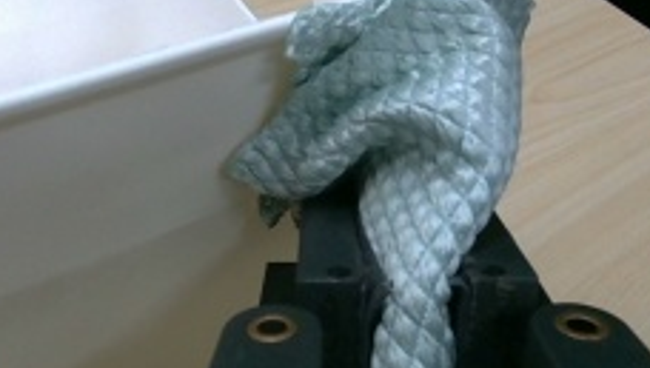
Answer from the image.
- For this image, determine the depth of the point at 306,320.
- Roughly 7.2cm.
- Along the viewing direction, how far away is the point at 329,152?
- Roughly 9.1cm.
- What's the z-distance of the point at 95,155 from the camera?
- Roughly 8.3cm.
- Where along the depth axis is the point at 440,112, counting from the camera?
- Roughly 8.4cm.
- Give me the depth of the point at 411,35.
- Roughly 8.9cm.
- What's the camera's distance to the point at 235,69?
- Roughly 8.7cm.
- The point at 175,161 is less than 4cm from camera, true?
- No.
